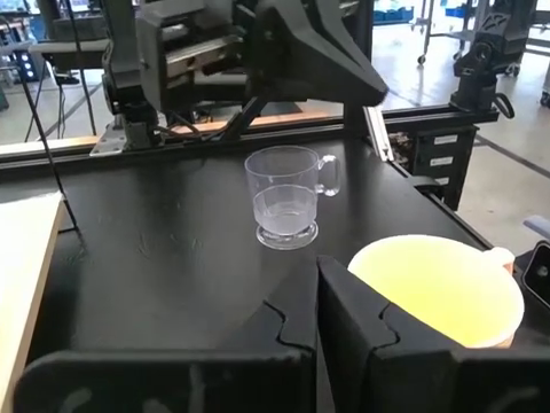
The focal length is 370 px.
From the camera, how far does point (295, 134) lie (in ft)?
2.12

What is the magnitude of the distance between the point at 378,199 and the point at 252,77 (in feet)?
0.91

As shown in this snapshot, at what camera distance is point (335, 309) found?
7.9cm

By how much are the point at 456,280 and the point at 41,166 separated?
2.056 ft

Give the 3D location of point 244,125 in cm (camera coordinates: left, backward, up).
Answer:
(5.2, -64.0, 13.8)

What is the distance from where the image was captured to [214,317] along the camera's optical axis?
307 mm

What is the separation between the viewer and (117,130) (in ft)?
2.27

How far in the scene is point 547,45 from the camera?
3.95m

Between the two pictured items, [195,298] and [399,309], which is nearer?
[399,309]

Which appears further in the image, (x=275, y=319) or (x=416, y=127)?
(x=416, y=127)

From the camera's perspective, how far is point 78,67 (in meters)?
1.00

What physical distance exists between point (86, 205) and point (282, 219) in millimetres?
278

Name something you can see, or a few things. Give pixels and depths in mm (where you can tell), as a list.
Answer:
- yellow-orange cup (442,286): 211 mm
- clear cup (288,205)

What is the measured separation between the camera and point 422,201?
0.44 m

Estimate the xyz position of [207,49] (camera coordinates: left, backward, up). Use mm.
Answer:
(36, -202, 85)

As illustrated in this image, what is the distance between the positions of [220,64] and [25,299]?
0.732 feet

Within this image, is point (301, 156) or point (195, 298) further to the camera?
point (301, 156)

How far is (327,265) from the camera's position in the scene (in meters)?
0.10
